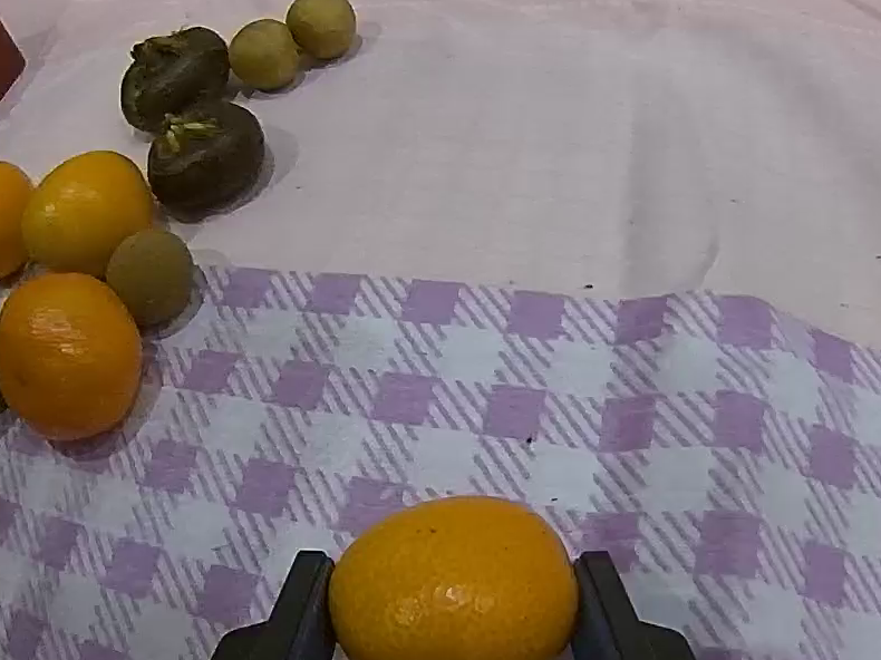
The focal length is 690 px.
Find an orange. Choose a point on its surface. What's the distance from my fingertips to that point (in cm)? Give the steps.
Where the fingertips would meet: pixel (458, 584), depth ≈ 12.9 cm
Orange: pixel (453, 601), depth ≈ 9.7 cm
Forward = object depth − fingertip depth = 9.7 − 12.9 = -3.2 cm
Right of the fingertips ≈ -0.1 cm
Down from the fingertips ≈ -0.7 cm
Total distance = √(forward² + right² + down²) = √((-3.2)² + (-0.1)² + (-0.7)²) = 3.3 cm
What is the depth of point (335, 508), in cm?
14.7
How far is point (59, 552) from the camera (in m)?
0.149
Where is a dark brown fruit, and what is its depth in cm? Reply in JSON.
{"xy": [205, 158], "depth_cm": 17.7}
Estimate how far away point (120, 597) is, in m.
0.142
